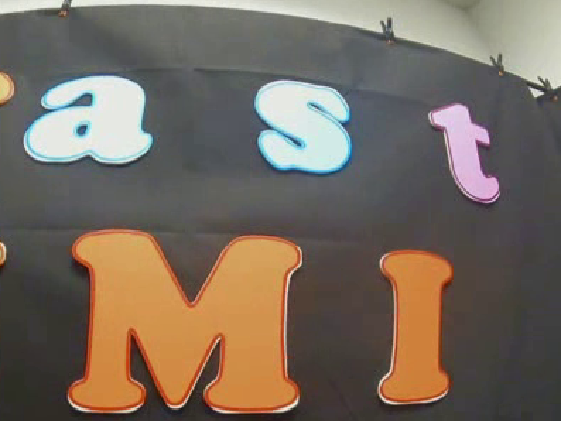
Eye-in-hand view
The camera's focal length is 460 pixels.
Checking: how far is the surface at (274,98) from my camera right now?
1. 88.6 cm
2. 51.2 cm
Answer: 1. 88.6 cm
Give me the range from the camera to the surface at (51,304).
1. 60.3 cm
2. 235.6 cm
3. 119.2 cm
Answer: 1. 60.3 cm
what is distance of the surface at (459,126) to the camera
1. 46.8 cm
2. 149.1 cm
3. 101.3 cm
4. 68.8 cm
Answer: 3. 101.3 cm
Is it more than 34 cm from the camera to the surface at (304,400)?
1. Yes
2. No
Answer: 1. Yes
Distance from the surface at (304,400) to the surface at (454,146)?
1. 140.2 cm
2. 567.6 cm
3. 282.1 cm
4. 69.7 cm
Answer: 4. 69.7 cm
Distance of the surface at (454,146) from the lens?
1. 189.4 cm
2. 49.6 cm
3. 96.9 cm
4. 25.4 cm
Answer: 3. 96.9 cm
